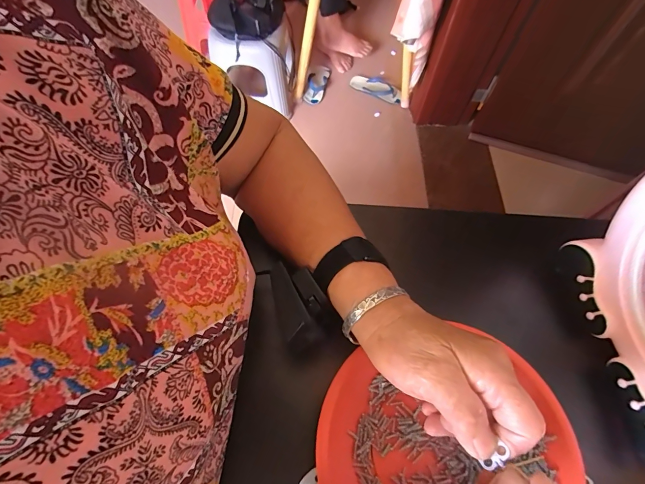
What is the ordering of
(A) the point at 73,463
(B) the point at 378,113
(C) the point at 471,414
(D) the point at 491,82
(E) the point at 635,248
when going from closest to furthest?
(A) the point at 73,463 → (C) the point at 471,414 → (E) the point at 635,248 → (D) the point at 491,82 → (B) the point at 378,113

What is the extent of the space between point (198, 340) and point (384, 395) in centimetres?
17.0

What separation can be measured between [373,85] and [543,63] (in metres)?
0.643

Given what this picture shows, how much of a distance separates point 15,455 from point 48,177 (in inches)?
4.73

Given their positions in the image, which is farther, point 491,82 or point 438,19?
point 491,82

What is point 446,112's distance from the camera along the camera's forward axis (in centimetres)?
157.4

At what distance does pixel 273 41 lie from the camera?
1235mm

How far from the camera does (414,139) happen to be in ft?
4.865

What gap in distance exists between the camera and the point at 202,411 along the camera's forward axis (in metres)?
0.218

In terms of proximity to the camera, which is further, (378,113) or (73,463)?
(378,113)

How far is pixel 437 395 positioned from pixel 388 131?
57.96 inches

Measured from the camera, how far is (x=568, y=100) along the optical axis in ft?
4.236

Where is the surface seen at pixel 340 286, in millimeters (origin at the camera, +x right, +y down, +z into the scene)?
(13, 33, 258)

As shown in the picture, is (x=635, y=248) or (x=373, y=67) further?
(x=373, y=67)

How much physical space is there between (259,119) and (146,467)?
0.265 m

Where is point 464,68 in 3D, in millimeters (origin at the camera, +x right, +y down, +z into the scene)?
(565, -687, 1421)

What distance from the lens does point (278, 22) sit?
48.25 inches

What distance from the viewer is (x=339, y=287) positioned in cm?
25.8

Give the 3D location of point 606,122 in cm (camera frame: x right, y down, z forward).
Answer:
(101.7, -42.7, 128.2)

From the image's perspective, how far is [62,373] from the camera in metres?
0.161

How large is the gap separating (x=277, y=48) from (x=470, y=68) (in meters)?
0.755

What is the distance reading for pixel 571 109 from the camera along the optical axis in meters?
1.305

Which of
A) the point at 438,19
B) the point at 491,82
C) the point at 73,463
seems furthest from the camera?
the point at 491,82
